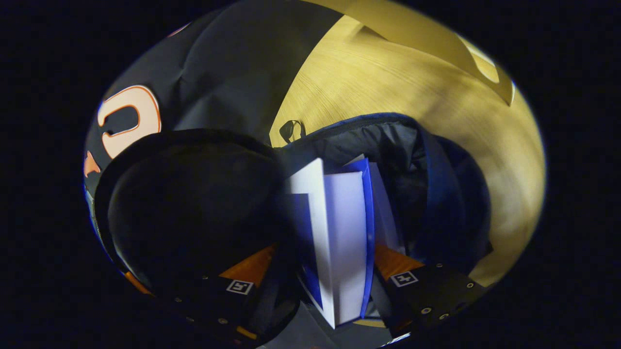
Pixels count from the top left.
Question: 30 centimetres: is the table at 388,82 farther than that from the camera?
Answer: No.

Question: What is the depth value of the spot at pixel 215,80? [cm] Round it. Digits only.
Answer: 27

Question: Depth of the spot at pixel 341,91 from the viewer? [cm] Round it. Digits only.
Answer: 24

Question: What depth does the camera see the spot at pixel 234,71 at? [cm] Round it. Digits only.
Answer: 29

